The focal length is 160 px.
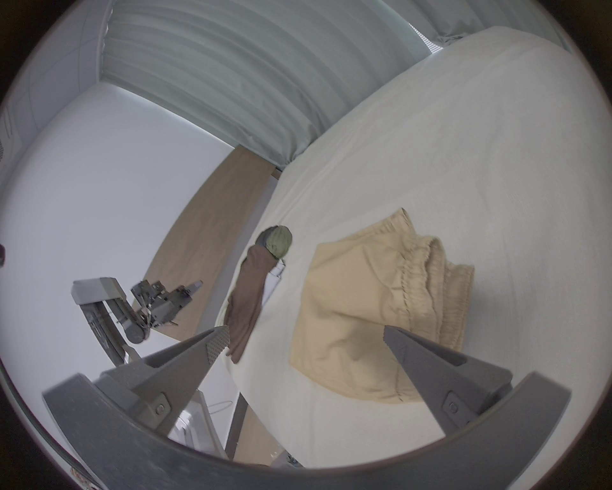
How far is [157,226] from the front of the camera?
0.805 meters

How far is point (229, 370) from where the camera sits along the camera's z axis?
1.541 ft

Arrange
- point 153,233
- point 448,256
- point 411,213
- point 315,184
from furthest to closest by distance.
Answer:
point 153,233
point 315,184
point 411,213
point 448,256

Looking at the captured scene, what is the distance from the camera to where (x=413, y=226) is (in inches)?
8.69

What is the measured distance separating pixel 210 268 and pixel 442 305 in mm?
1060

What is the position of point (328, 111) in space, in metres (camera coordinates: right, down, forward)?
(0.156, -0.909, 0.927)

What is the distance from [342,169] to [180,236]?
3.174 feet

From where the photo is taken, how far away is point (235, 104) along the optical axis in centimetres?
95.5

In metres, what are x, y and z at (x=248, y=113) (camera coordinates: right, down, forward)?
(-0.434, -1.013, 1.017)

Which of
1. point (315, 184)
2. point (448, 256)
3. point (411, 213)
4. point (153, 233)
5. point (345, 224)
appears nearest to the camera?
point (448, 256)

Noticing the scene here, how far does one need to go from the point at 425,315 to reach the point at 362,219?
0.220 metres

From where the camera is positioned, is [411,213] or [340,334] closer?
[340,334]

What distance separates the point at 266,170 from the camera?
1.338 m

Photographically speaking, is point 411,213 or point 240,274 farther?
point 240,274

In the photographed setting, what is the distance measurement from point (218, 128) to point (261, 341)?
154.8 centimetres

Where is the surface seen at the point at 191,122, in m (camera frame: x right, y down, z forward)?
(-1.017, -1.095, 1.068)

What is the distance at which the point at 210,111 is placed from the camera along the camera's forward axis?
0.998 m

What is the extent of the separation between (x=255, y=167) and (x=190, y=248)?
834 millimetres

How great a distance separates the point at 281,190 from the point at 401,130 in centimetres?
82.7

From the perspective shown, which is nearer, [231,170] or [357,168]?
[357,168]

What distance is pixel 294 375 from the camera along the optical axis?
0.854 feet

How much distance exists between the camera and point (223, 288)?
93.5 centimetres

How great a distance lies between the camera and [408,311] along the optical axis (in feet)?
0.508
